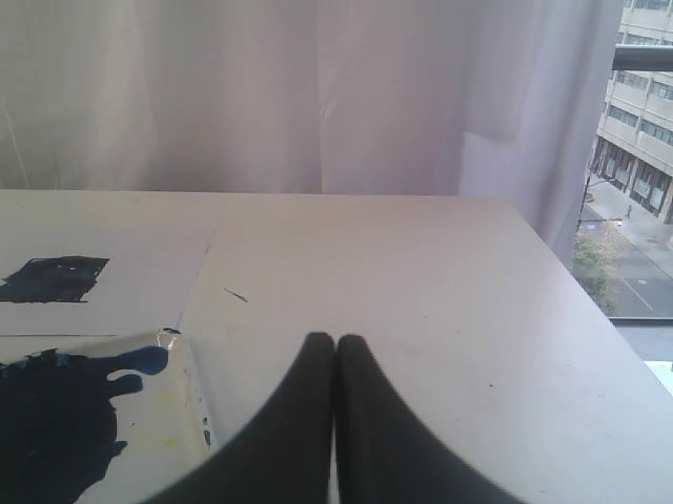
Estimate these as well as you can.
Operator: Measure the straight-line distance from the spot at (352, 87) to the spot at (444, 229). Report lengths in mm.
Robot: 249 mm
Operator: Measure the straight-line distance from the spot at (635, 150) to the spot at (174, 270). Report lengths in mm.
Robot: 2137 mm
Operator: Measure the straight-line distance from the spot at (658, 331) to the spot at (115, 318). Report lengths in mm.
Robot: 1656 mm
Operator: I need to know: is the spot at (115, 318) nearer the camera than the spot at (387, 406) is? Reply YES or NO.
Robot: NO
